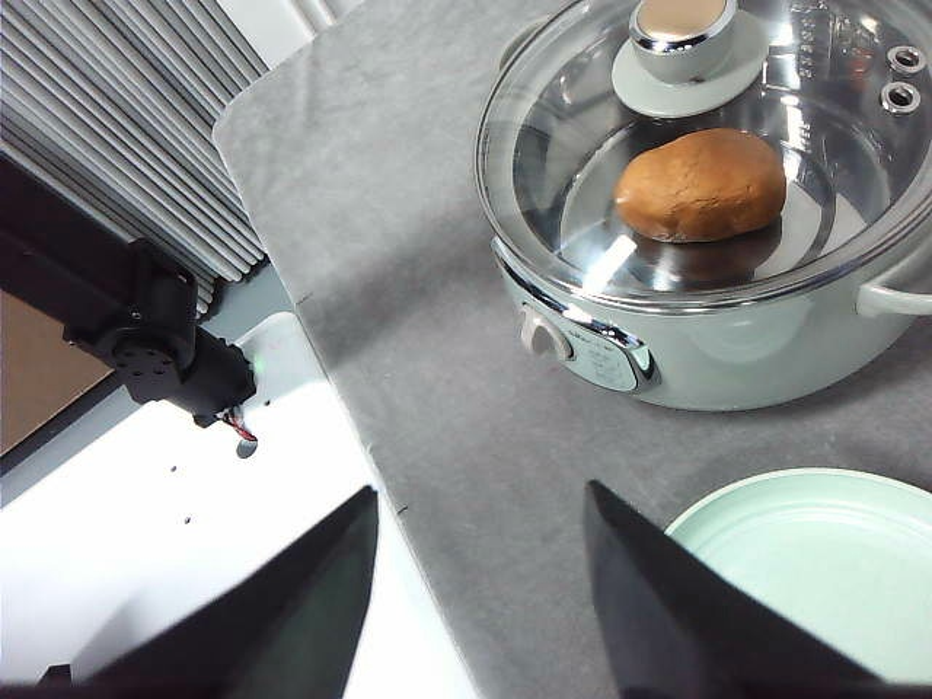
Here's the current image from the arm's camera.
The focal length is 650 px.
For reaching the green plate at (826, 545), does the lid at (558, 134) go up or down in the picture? down
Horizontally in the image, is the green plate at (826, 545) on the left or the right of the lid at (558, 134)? right
